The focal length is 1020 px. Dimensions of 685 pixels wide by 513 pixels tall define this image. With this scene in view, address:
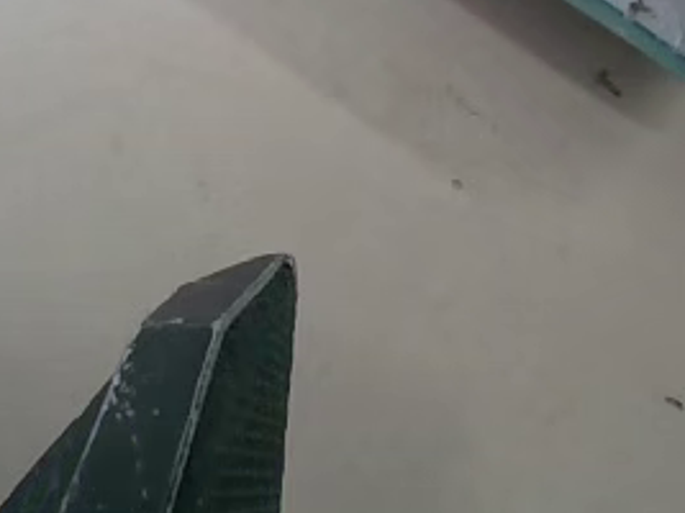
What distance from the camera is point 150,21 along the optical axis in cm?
19.4

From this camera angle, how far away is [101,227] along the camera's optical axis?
0.542ft

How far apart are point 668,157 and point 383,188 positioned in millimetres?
59

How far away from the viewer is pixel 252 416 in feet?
0.27

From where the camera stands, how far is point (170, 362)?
2.91 inches

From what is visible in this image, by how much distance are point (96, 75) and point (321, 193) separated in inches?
1.88

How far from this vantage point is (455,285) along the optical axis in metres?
0.17

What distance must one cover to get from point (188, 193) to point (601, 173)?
77 mm

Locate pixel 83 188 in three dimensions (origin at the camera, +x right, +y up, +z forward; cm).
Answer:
(-4.3, 1.1, 17.2)

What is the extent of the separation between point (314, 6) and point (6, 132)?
64 millimetres

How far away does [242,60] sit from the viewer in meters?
0.19

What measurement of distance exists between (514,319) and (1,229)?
83mm

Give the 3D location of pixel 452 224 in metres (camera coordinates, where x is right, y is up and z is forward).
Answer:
(0.019, 0.006, 0.177)

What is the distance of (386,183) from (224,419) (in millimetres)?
110

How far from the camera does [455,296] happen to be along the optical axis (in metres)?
0.17

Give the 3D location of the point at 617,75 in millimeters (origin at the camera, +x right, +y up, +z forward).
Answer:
(57, 38, 206)

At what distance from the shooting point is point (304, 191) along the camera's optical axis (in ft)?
0.59

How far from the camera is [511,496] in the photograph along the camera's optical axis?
14.0cm
